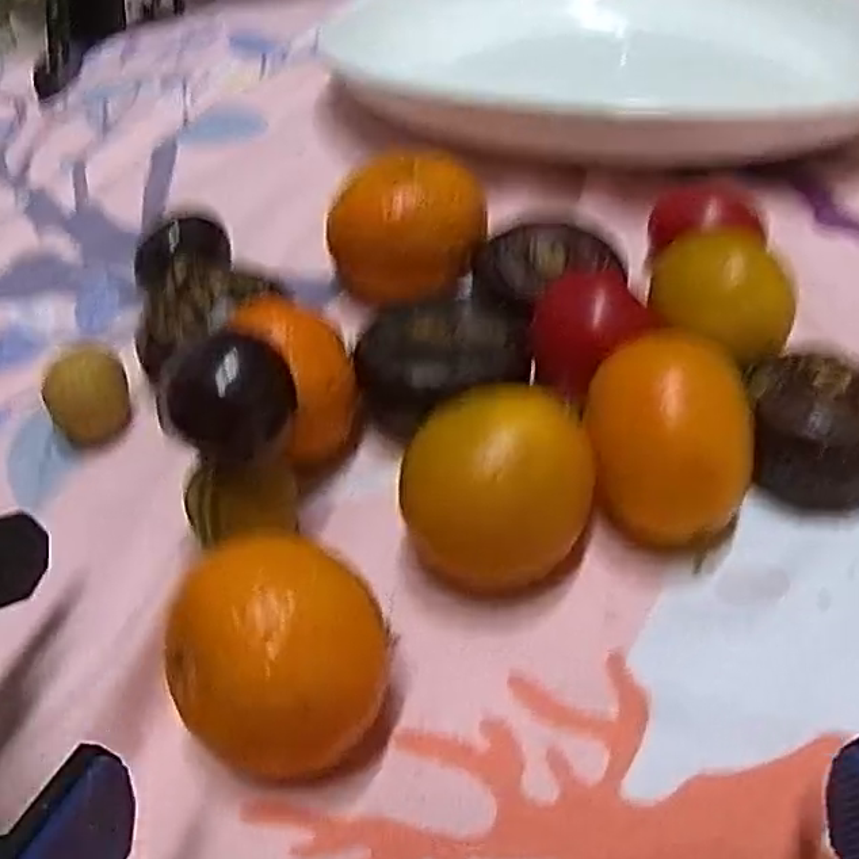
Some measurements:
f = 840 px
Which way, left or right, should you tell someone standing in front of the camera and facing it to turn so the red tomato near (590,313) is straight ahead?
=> left
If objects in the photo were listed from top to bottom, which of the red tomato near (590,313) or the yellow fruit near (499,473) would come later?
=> the yellow fruit
